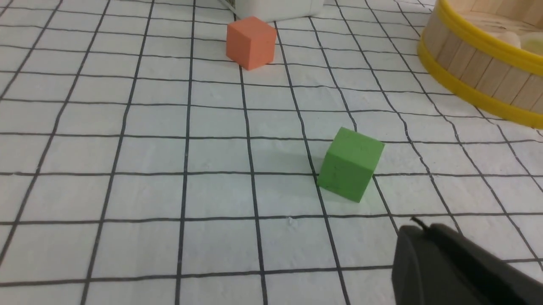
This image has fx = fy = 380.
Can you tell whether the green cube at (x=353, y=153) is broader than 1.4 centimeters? yes
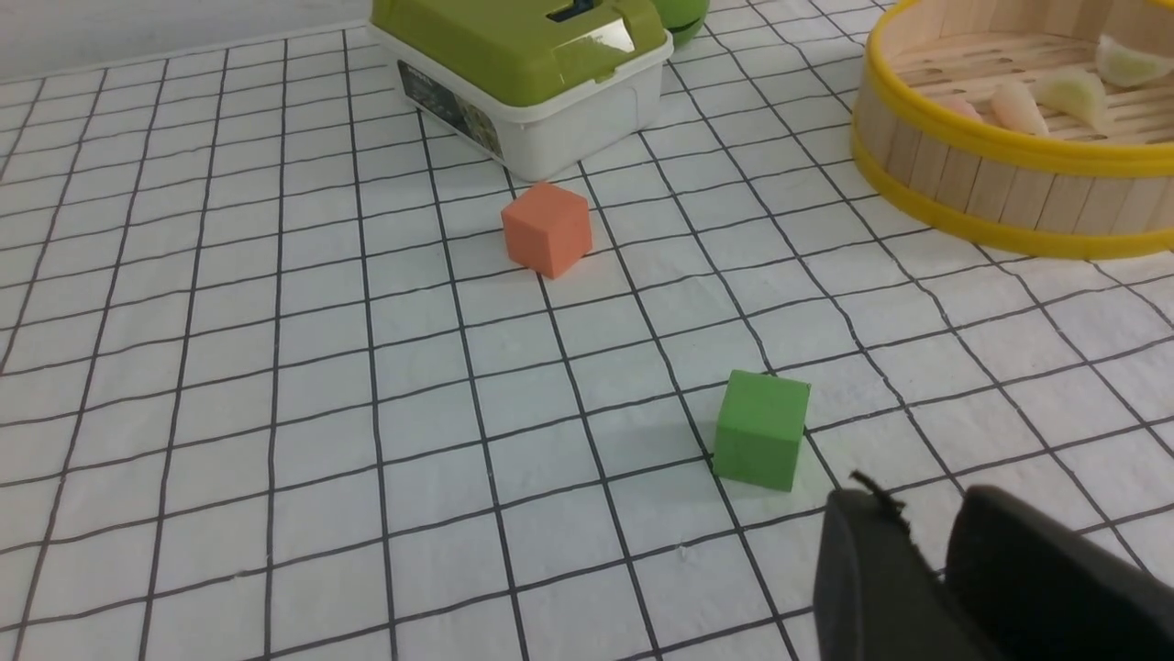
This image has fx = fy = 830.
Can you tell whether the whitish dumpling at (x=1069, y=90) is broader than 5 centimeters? no
